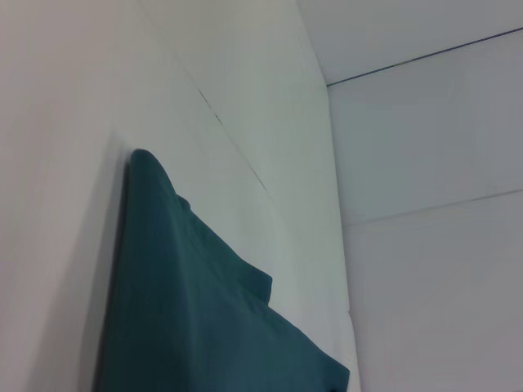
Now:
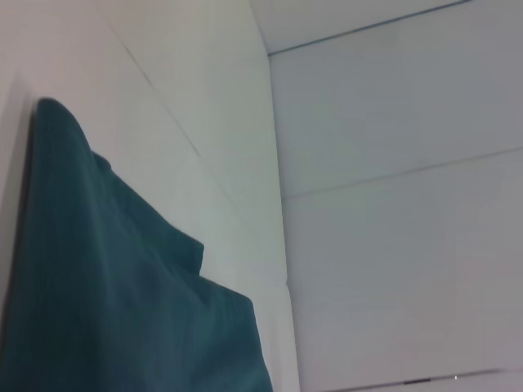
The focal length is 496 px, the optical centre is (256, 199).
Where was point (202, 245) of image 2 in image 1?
[270, 277]
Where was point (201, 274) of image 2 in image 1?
[270, 306]
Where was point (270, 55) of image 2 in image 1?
[329, 85]
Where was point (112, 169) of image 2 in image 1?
[190, 209]
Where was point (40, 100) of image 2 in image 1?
[133, 152]
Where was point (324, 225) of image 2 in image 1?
[386, 254]
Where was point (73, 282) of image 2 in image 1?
[165, 321]
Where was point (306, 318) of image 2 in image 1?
[370, 349]
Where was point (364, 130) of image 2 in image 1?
[426, 157]
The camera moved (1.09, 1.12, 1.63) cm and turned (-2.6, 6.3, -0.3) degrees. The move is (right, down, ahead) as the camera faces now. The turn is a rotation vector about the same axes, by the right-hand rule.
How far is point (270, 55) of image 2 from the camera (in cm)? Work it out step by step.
Match in image 1: (329, 85)
Lens distortion: small
Corrected for the turn = (329, 85) rotated by (2.6, -6.3, 0.3) degrees = (275, 63)
Disparity in y = 63 − 55 = 8 px, too small to triangulate
Estimated depth ≈ 119.0 cm
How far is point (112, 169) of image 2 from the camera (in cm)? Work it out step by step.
Match in image 1: (190, 209)
Lens distortion: small
Corrected for the turn = (190, 209) rotated by (2.6, -6.3, 0.3) degrees = (133, 186)
Disparity in x = 133 − 112 = 21 px
Pixels from centre = 133 − 256 = -123 px
Depth = (focal length × move right − pixels from centre × move ahead) ÷ disparity = (496 × 1.09 − (-123) × 1.63) ÷ 21 = (540.64 − (-200.49)) ÷ 21 = 741.13 ÷ 21 = 35.3 cm
